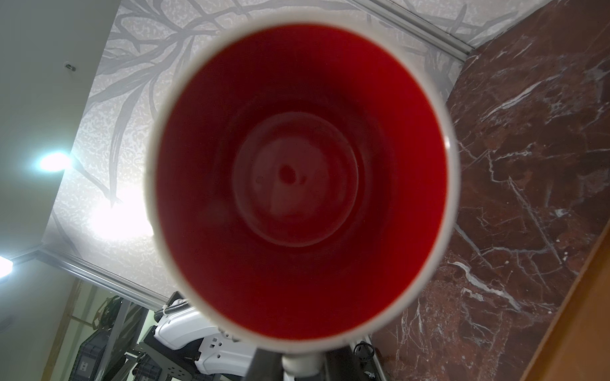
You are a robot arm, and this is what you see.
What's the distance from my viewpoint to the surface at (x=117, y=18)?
62.5 centimetres.
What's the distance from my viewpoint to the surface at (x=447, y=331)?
34.0 centimetres.
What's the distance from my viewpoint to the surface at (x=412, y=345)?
39.0 centimetres.
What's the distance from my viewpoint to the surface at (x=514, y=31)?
47.4 centimetres.
